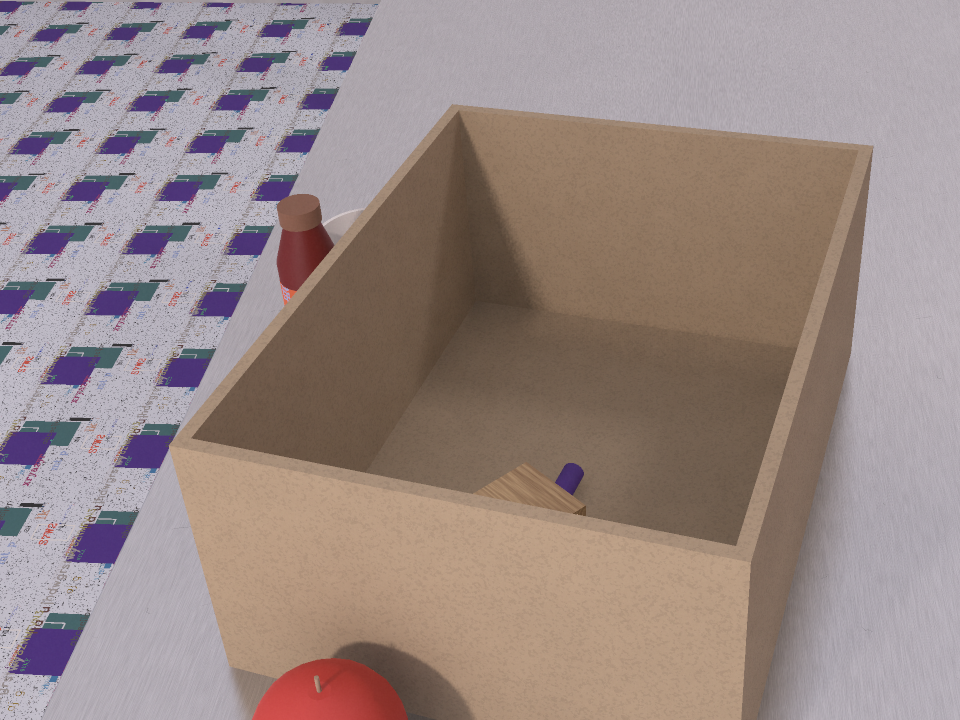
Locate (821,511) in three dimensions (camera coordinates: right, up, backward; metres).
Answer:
(0.218, -0.097, -0.867)

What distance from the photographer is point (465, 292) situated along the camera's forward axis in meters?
1.058

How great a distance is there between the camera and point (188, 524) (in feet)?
2.959

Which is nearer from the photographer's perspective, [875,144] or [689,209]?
[689,209]

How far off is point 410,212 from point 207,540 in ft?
0.971

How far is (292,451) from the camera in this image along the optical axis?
0.816 meters

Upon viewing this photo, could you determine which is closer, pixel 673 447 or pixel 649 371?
pixel 673 447

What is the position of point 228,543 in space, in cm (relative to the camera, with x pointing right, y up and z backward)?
(-13.5, -9.9, -73.0)

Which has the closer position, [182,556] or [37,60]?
[182,556]

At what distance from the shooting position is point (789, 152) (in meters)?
0.912

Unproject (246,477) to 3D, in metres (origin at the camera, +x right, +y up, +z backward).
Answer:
(-0.119, -0.060, -0.692)

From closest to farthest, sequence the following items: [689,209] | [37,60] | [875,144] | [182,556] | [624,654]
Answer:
[624,654] → [182,556] → [689,209] → [875,144] → [37,60]

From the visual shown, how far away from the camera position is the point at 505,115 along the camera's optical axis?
3.195 feet

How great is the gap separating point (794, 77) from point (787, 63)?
0.034m

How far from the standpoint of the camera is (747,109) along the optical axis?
132.2 centimetres

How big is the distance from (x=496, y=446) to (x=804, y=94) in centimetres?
59.9

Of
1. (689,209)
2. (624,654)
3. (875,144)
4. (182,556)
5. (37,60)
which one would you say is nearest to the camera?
(624,654)

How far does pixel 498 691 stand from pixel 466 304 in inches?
16.03

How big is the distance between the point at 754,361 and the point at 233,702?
449mm

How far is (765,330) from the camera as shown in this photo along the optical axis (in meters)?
1.003

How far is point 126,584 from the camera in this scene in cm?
86.1

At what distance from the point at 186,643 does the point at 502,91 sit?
29.80 inches

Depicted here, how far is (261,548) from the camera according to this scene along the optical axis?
722 millimetres
